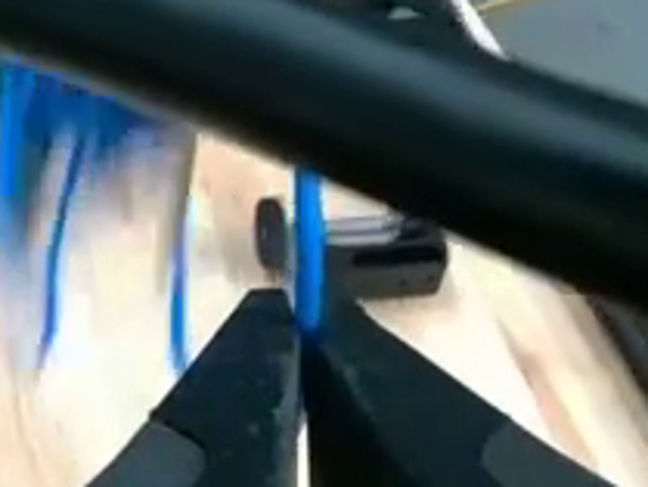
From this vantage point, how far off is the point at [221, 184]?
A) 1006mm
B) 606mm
B) 606mm
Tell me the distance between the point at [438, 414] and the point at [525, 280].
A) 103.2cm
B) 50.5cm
B) 50.5cm
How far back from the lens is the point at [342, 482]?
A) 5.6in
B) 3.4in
B) 3.4in
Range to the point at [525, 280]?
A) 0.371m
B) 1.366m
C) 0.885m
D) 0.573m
D) 0.573m
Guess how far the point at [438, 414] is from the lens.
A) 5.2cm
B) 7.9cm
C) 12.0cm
B) 7.9cm
